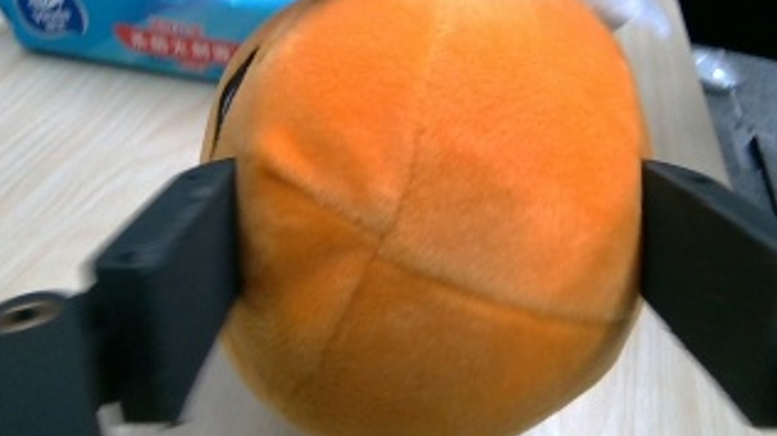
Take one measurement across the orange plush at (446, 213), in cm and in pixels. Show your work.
Real span ≈ 6.3 cm
Opposite edges: (240, 213), (640, 213)
Apparent span = 640 − 240 = 400 px
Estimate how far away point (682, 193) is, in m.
0.077
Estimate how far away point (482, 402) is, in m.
0.077
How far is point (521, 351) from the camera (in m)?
0.076
